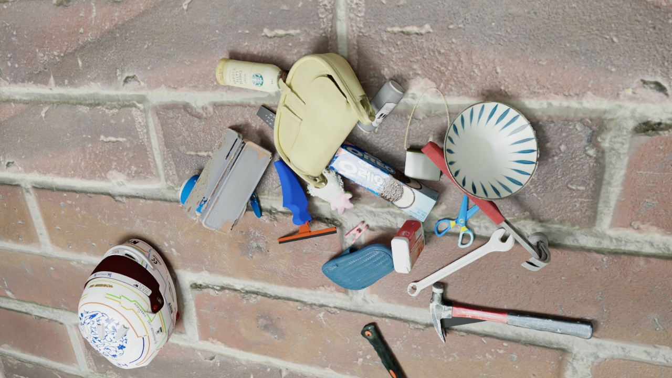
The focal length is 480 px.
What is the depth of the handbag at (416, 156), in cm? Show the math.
Endpoints: (433, 87), (419, 179)
Real span: about 18.2 cm
Span in the image = sqrt((433 - 419)^2 + (179 - 87)^2) = 93 px
Distance from the camera = focal length * real span / span in the image = 480 * 18.2 / 93 = 93.9 cm
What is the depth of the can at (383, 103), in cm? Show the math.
Endpoints: (398, 84), (361, 130)
Real span: about 11.6 cm
Span in the image = sqrt((398 - 361)^2 + (130 - 84)^2) = 59 px
Distance from the camera = focal length * real span / span in the image = 480 * 11.6 / 59 = 94.4 cm
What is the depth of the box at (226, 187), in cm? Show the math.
Endpoints: (251, 141), (203, 226)
Real span: about 22.0 cm
Span in the image = sqrt((251 - 203)^2 + (226 - 141)^2) = 98 px
Distance from the camera = focal length * real span / span in the image = 480 * 22.0 / 98 = 107.8 cm
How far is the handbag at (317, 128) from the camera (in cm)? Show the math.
Endpoints: (350, 65), (281, 157)
Real span: about 22.6 cm
Span in the image = sqrt((350 - 281)^2 + (157 - 65)^2) = 115 px
Distance from the camera = focal length * real span / span in the image = 480 * 22.6 / 115 = 94.3 cm
